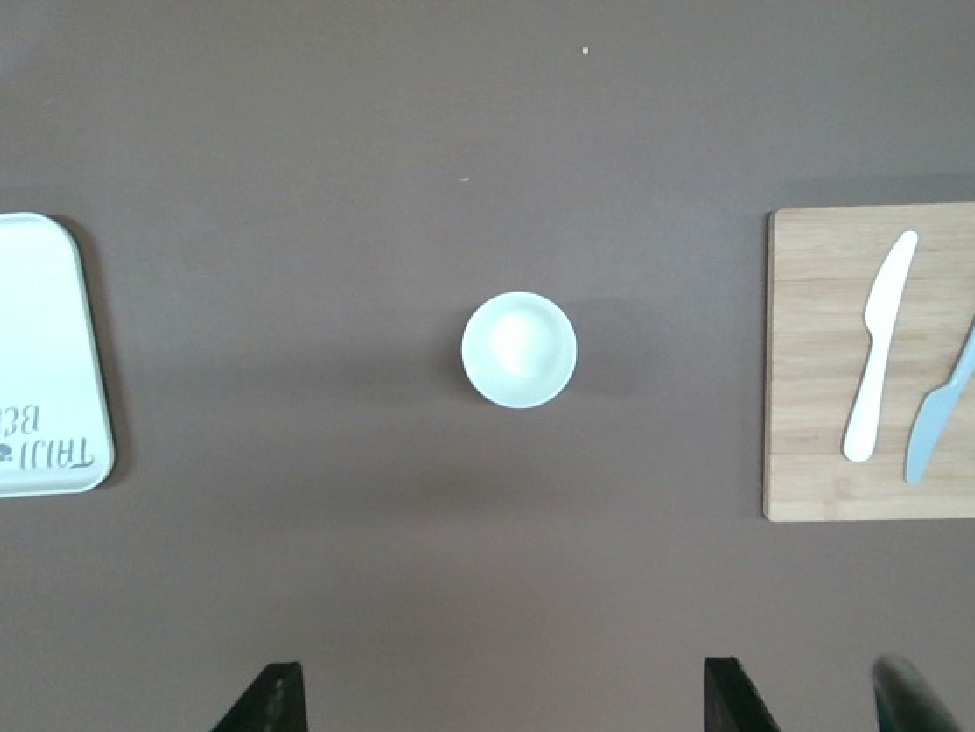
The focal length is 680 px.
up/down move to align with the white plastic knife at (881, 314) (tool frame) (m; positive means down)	-0.101
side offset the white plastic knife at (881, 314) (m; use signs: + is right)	+0.260
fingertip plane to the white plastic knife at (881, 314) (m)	0.345
